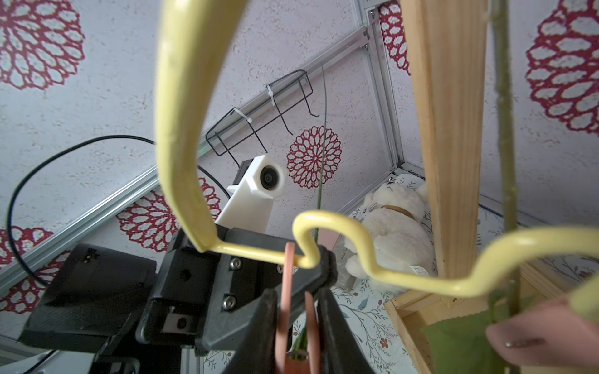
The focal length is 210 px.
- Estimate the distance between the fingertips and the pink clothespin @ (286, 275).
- 1.7 centimetres
